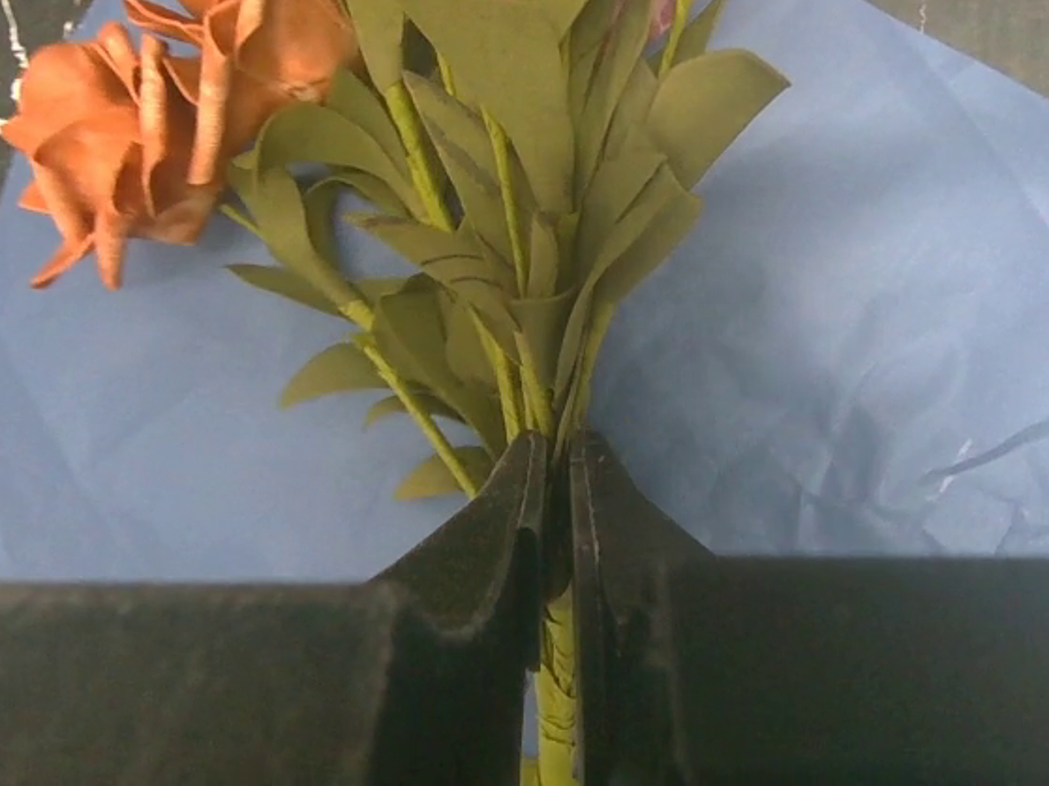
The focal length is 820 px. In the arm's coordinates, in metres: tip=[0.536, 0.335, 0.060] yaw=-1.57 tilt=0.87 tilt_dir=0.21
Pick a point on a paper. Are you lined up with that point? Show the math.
Paper: pixel (971, 346)
Where the gripper would land if lowered vertically: (567, 420)
Offset right in the image ≈ 0.082 m
Offset up in the image ≈ 0.016 m
Image right, in the arm's axes = (cos(yaw), sin(yaw)) = (cos(-1.57), sin(-1.57)) = (0.001, -1.000)
Image up, in the arm's axes = (-sin(yaw), cos(yaw)) = (1.000, 0.001)
Move = offset right × image right + offset up × image up = 0.082 × (0.001, -1.000) + 0.016 × (1.000, 0.001) = (0.016, -0.082) m
New position = tip + move = (0.536, 0.335) + (0.016, -0.082) = (0.552, 0.253) m
Distance to move = √(0.016² + (-0.082)²) = 0.084 m
Lined up (within 0.02 m)? 0.084 ≥ 0.02, so no
